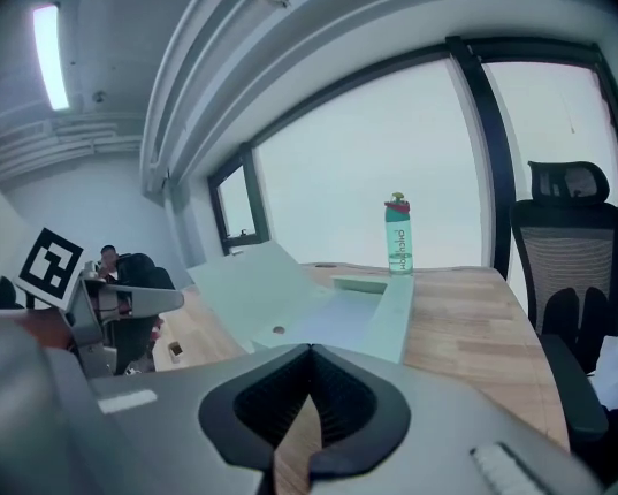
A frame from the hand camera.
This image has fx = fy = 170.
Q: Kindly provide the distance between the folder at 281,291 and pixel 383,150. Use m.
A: 0.891 meters
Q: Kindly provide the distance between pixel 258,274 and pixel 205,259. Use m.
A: 1.944 meters
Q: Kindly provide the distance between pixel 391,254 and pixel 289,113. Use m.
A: 1.220 meters
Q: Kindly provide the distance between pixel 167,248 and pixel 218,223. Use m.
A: 1.107 meters
